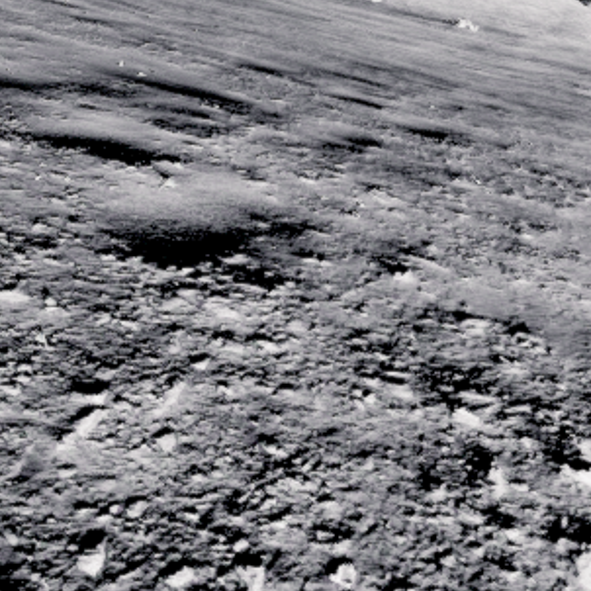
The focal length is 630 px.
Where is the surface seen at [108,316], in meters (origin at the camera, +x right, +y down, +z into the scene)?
(-0.52, 0.05, 1.70)

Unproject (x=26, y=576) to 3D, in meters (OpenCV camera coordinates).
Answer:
(-0.43, 0.44, 0.99)

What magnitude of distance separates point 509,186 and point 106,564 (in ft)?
13.8

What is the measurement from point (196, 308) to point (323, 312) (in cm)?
44

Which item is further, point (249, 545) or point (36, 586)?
point (249, 545)

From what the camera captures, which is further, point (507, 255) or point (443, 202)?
point (443, 202)

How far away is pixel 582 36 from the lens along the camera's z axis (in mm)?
53392

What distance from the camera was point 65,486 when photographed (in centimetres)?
116

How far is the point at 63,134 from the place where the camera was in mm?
2966

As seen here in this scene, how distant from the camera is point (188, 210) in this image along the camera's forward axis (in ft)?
8.35

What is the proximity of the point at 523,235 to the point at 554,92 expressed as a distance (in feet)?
47.0

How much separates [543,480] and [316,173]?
2291 mm

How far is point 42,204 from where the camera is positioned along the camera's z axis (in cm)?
220

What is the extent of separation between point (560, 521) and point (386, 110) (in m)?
5.49

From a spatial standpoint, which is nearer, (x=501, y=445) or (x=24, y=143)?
(x=501, y=445)

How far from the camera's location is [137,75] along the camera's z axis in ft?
15.5

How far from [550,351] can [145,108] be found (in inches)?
109

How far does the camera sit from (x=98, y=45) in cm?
546

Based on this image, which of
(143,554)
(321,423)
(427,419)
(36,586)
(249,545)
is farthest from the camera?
(427,419)

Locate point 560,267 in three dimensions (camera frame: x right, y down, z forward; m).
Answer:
(1.28, -0.15, 3.24)

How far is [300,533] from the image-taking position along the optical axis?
1.25 meters

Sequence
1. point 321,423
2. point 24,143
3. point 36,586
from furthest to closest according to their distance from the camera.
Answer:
point 24,143
point 321,423
point 36,586

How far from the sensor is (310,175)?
3.50 m
